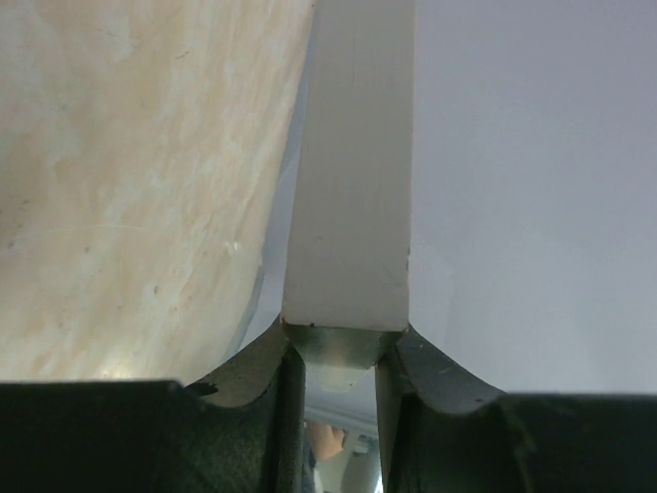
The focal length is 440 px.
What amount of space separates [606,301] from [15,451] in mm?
838

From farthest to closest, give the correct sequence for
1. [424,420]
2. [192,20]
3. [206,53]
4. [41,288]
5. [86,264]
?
[206,53]
[192,20]
[86,264]
[41,288]
[424,420]

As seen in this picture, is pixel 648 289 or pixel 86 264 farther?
pixel 648 289

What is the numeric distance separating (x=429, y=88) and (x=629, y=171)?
0.31 m

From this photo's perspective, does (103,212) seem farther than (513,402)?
Yes

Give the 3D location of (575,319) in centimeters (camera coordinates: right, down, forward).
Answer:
(42.4, 12.6, 74.2)

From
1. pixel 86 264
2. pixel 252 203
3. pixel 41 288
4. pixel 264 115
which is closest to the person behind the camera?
pixel 41 288

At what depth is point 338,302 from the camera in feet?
0.28

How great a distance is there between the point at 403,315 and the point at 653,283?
780 millimetres

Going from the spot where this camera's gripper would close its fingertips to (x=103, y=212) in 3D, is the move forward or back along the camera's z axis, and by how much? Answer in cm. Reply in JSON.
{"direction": "forward", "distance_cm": 2.1}

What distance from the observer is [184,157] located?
23.7 cm

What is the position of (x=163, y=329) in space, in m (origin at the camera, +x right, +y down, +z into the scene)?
(-0.108, 0.054, 0.294)

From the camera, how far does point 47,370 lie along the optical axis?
6.45 inches

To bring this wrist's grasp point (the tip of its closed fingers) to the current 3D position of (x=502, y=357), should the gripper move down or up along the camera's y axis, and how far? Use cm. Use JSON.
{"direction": "down", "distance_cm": 18.7}

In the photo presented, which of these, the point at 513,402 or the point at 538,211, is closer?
the point at 513,402

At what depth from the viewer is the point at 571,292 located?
71.6 cm

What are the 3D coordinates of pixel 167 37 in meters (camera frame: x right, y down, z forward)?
(-0.064, -0.083, 0.178)

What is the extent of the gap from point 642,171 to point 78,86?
2.297ft

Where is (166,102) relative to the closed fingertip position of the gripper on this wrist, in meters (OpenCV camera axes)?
(-0.076, -0.082, 0.047)

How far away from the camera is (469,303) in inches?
30.01

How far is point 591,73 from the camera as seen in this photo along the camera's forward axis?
1.815 feet

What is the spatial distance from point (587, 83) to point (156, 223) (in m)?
0.58

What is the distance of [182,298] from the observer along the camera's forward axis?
31.7 cm

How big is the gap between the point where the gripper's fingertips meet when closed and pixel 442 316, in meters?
0.68

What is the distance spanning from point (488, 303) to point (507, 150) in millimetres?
273

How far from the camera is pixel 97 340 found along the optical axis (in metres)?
0.20

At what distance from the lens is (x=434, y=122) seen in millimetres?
613
